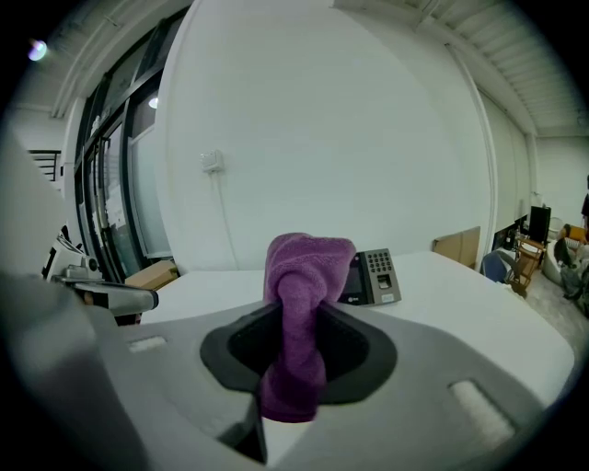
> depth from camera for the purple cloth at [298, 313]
Roughly 9.0 cm from the viewpoint.
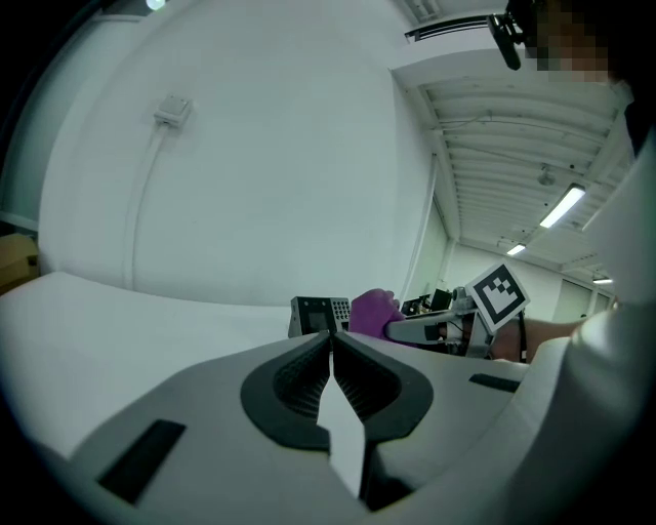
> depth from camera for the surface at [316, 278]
Roughly 72.1 cm from the viewpoint.
